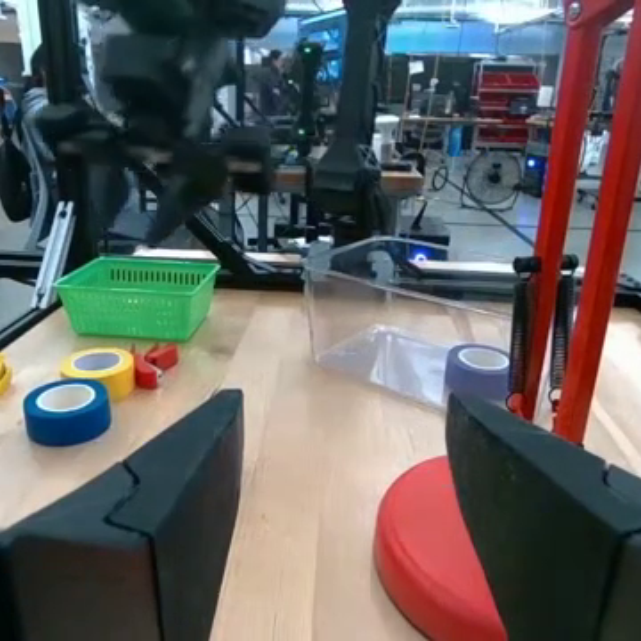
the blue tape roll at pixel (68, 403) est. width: 2.3 inches
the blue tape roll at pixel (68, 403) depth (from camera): 17.2 inches
